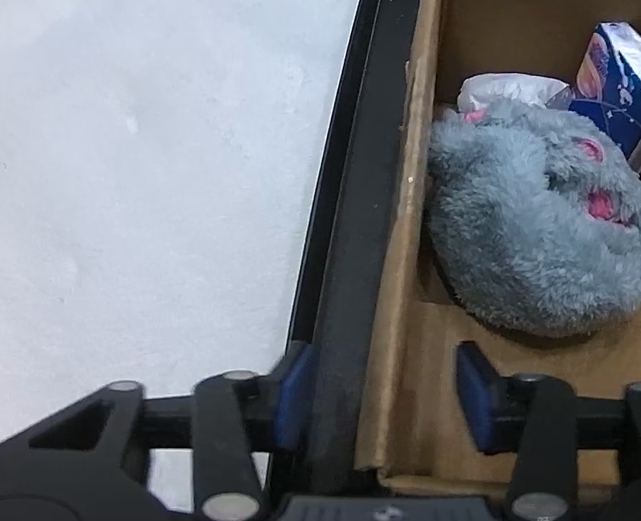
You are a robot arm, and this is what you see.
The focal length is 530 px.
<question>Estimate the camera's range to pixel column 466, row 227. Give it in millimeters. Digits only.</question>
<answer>187</answer>
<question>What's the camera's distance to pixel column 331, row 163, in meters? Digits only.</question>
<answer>0.242</answer>
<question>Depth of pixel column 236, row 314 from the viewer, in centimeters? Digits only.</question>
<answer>23.6</answer>
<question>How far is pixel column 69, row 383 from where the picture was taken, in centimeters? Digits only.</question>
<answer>22.9</answer>
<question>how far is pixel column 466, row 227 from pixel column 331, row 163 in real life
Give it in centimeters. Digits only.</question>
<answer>8.1</answer>
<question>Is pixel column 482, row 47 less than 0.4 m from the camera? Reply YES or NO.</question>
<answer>YES</answer>
